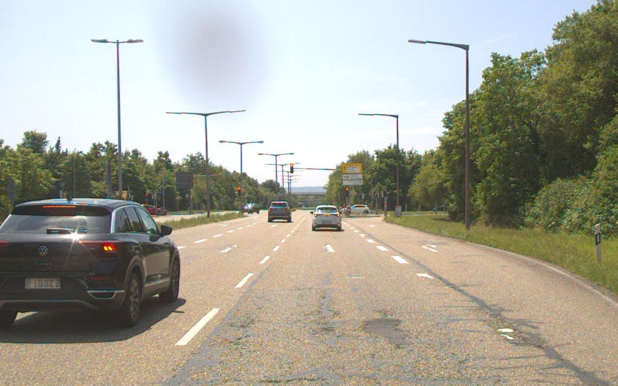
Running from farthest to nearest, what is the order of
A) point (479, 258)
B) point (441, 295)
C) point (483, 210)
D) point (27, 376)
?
1. point (483, 210)
2. point (479, 258)
3. point (441, 295)
4. point (27, 376)

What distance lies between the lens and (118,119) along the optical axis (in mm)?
38160

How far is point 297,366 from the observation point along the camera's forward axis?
24.6ft

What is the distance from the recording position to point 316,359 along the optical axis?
781cm

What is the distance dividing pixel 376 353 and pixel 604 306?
4.98m

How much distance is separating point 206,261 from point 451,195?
43.4 m

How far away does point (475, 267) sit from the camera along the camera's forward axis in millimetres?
18323

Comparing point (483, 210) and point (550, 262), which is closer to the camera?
point (550, 262)

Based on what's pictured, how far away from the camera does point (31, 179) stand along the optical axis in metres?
69.5

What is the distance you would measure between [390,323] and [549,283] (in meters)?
6.09

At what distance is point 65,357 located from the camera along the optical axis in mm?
7902

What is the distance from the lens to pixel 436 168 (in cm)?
6411

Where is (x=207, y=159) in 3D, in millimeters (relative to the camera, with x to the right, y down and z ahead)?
(-8733, -2689, 69394)

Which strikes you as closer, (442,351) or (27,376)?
(27,376)

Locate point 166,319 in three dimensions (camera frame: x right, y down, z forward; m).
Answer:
(-1.84, 1.56, 10.44)

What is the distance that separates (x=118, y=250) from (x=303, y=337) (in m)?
2.29

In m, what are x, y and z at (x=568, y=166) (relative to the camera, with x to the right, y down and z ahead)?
(15.11, -1.44, 45.54)

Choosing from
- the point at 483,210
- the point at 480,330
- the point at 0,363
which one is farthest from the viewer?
the point at 483,210

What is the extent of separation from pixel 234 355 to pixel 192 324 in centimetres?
203

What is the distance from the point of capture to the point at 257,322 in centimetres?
1016

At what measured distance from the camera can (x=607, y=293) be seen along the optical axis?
1297cm

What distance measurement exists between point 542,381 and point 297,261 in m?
14.4
